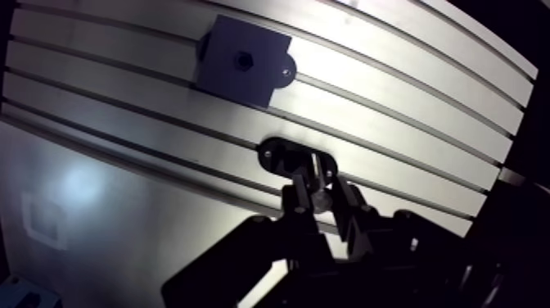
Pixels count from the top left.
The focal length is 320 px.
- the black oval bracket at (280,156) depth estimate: 38.2 cm
